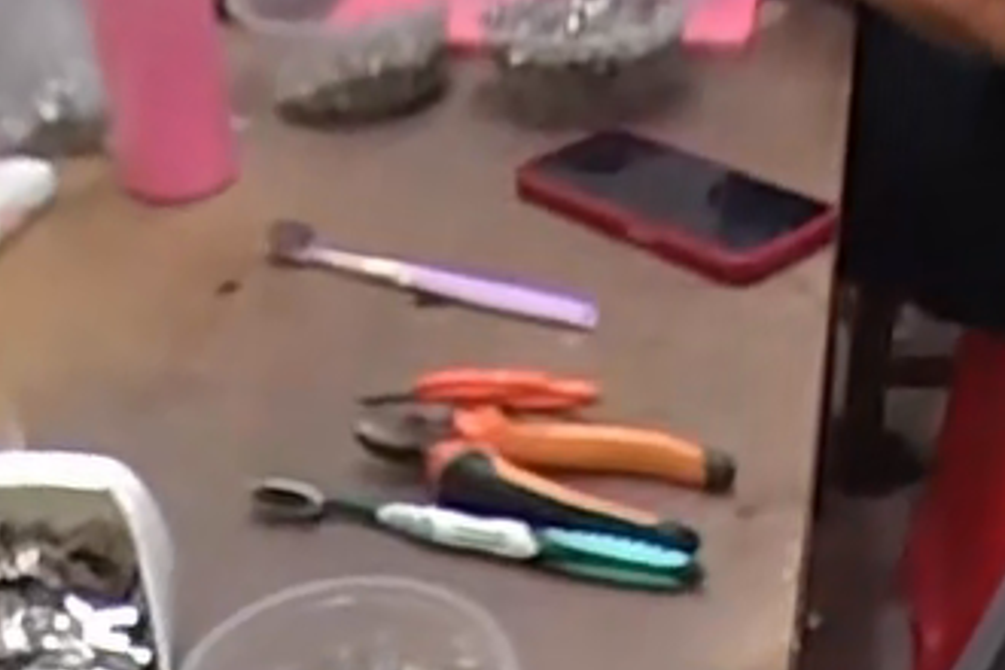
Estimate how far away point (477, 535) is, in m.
0.669
